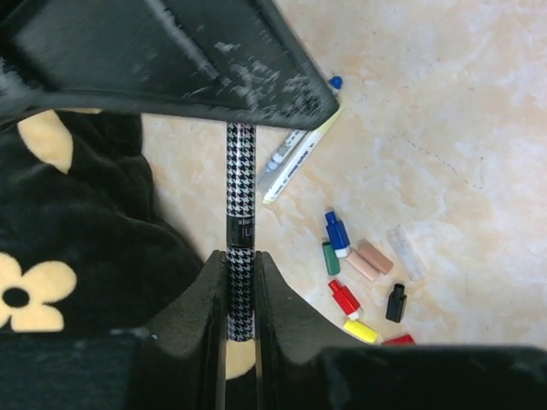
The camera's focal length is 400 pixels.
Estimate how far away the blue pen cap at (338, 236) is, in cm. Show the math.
Real size ≈ 4.3 cm
Edges: (330, 211), (345, 257)
Apparent size = √((345 − 330)² + (257 − 211)²) = 48 px
Depth = focal length × real size / apparent size = 400 × 4.3 / 48 = 35.8 cm
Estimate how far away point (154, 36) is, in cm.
9.8
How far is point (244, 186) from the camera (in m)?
0.128
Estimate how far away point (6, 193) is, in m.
0.387
